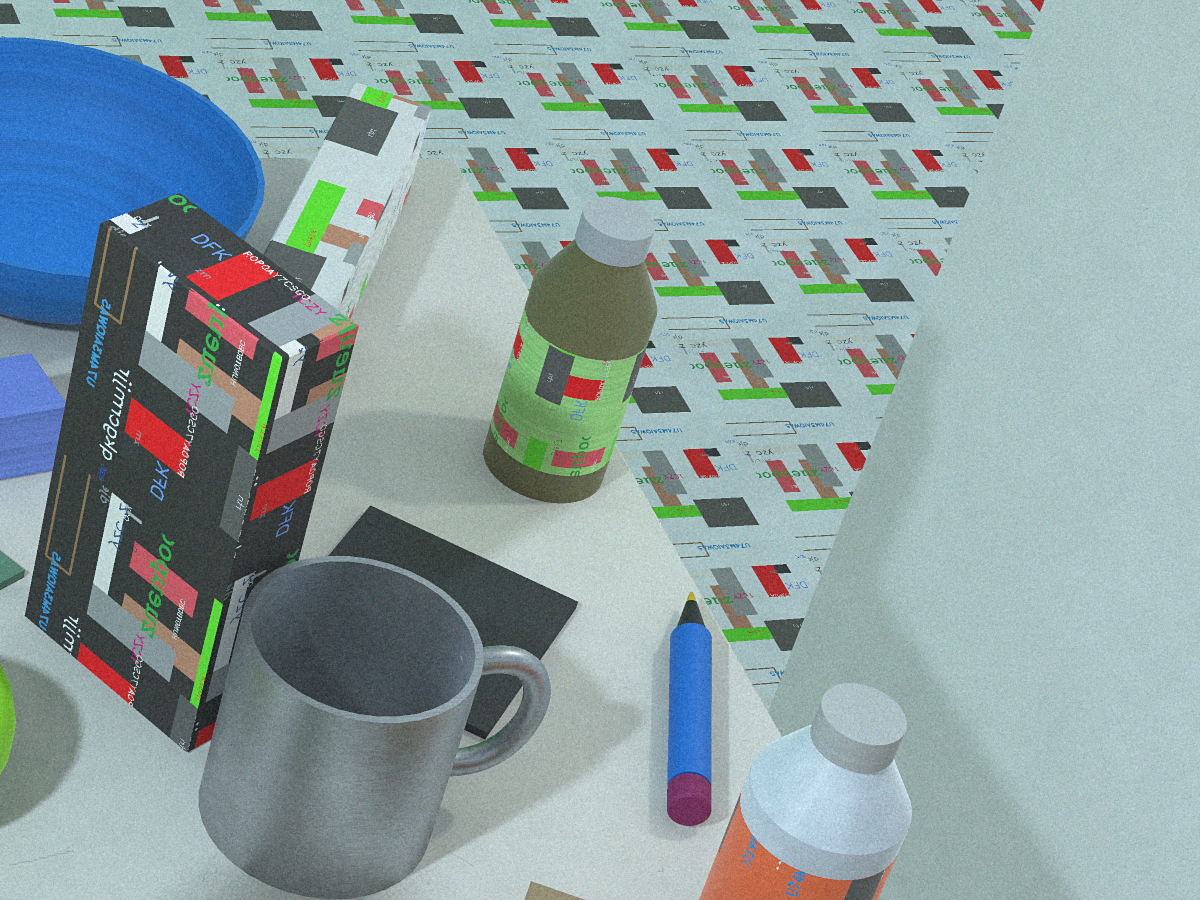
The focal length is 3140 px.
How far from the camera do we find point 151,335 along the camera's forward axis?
106.7 cm

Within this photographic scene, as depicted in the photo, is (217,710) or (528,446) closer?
(217,710)

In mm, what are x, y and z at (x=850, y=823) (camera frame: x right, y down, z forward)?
(84, 125, 1053)

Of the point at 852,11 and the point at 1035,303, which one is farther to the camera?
the point at 852,11

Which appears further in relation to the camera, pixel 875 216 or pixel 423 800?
pixel 875 216

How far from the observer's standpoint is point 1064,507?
5.209 ft

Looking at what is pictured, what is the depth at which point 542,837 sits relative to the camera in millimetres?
1148

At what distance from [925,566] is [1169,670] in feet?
0.737

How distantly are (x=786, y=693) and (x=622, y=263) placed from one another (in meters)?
0.655

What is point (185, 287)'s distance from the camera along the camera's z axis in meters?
1.047

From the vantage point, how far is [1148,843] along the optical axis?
1.533 m

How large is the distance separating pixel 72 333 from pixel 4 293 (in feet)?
0.196

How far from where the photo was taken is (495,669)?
1105mm

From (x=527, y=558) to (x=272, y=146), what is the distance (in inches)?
67.05

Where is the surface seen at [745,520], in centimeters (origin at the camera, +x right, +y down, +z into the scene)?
(12.3, 6.0, 265.3)

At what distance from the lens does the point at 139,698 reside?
44.94 inches

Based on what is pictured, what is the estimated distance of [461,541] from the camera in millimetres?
1271
